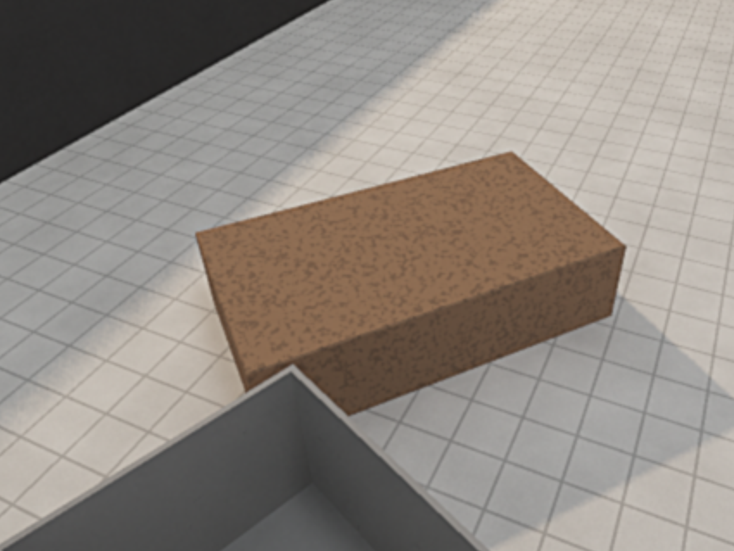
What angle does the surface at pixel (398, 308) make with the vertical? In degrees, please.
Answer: 90 deg
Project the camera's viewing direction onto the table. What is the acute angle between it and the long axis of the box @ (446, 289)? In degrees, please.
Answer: 71 deg
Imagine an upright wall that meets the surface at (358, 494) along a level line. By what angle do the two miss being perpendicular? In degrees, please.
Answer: 90 deg
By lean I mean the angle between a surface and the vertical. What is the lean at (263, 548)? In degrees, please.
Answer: 90 deg
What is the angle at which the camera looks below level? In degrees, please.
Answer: 39 deg
